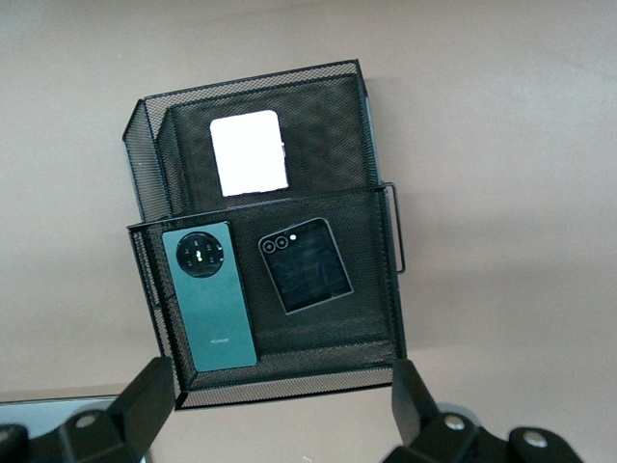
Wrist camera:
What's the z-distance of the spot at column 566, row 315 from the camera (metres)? 0.501 m.
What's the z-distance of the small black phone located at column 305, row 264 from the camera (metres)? 0.365 m.
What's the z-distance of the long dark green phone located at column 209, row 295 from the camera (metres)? 0.375 m.
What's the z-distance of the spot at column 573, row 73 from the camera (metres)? 0.451 m.
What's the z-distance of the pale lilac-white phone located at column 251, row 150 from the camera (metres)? 0.404 m.
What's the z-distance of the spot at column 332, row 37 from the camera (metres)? 0.458 m.
